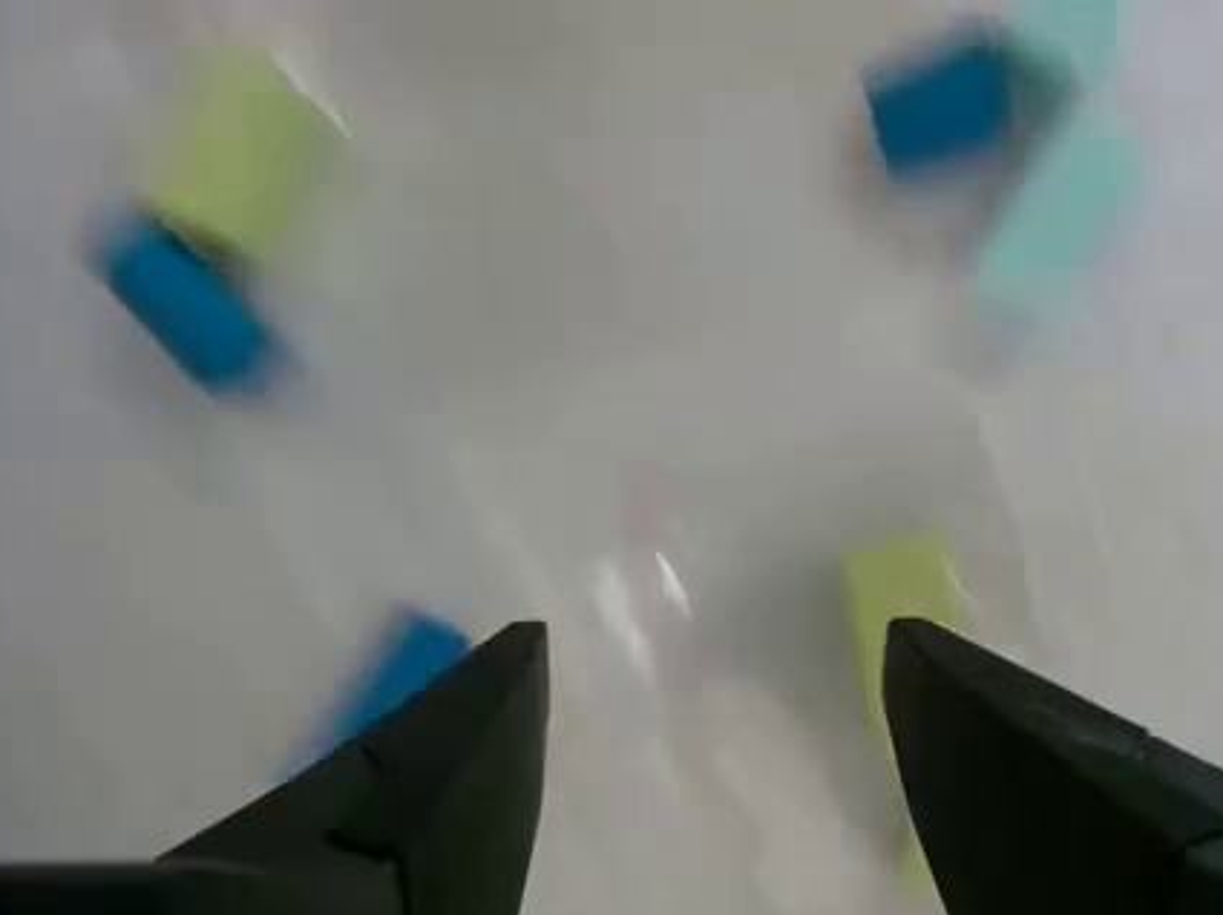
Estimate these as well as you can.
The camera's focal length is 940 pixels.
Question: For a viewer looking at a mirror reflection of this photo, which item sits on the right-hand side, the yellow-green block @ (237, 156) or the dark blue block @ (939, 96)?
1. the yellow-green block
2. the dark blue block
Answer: 1.

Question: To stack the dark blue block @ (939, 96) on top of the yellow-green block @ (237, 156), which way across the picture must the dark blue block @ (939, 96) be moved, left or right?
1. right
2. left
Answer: 2.

